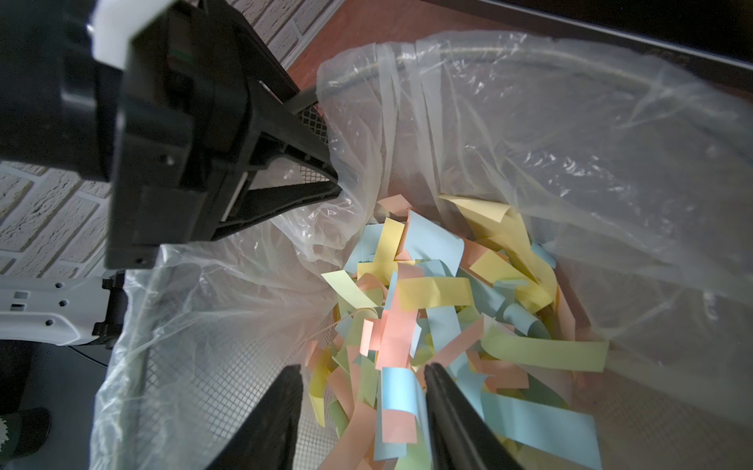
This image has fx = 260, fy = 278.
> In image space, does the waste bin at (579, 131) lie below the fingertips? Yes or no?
no
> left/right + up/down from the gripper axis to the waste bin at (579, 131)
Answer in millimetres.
right by 78 mm; up by 75 mm
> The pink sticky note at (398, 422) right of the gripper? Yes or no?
yes
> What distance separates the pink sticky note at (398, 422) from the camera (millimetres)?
149 mm
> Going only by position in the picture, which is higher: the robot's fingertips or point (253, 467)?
the robot's fingertips
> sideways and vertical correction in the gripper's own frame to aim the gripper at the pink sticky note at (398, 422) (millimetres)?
right by 18 mm; down by 69 mm
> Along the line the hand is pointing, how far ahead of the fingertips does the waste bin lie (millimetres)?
40 mm
